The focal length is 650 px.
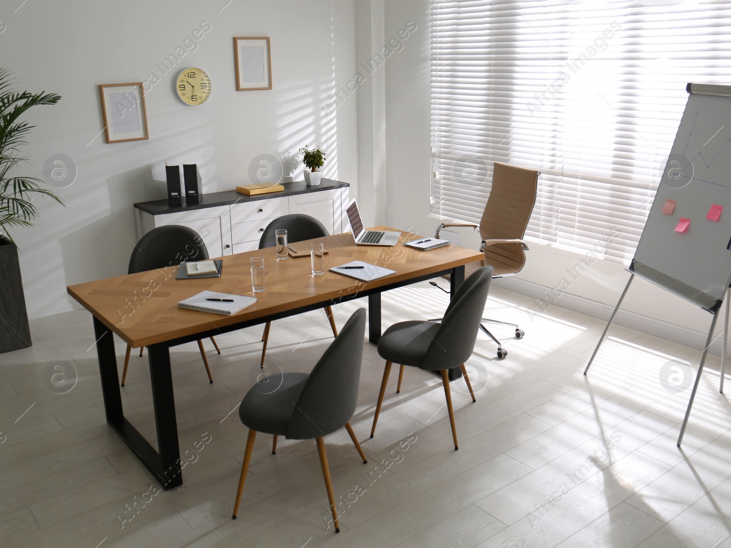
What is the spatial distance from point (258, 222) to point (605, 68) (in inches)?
120

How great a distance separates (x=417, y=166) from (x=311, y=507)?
426cm

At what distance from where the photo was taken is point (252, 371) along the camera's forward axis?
4.19 meters

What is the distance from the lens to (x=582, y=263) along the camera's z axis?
5.12 meters

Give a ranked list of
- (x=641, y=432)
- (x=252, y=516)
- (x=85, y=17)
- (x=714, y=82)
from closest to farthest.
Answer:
(x=252, y=516) → (x=641, y=432) → (x=714, y=82) → (x=85, y=17)

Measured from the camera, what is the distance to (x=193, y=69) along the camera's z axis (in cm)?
549

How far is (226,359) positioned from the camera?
4.38 m

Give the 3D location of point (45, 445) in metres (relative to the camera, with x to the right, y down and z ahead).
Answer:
(-1.66, 0.89, 3.40)

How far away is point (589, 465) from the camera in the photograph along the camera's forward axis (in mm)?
3155

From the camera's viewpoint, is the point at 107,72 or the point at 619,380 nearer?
the point at 619,380

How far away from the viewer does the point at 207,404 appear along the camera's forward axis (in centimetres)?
379

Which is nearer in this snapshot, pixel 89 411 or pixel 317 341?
pixel 89 411

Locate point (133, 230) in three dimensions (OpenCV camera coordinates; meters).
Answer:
(-1.94, -0.37, 5.46)

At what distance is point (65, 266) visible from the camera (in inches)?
204

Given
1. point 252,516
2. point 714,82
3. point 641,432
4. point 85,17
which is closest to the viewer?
point 252,516

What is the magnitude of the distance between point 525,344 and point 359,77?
340 centimetres

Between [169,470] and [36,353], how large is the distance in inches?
81.4

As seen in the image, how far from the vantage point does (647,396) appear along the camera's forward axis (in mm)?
3833

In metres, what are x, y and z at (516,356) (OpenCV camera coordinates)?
(1.02, 0.55, 4.39)

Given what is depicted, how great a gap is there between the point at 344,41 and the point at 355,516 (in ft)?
16.2

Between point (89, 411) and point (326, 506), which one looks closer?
point (326, 506)

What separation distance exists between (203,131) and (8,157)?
162 cm

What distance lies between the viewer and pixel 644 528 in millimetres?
2716
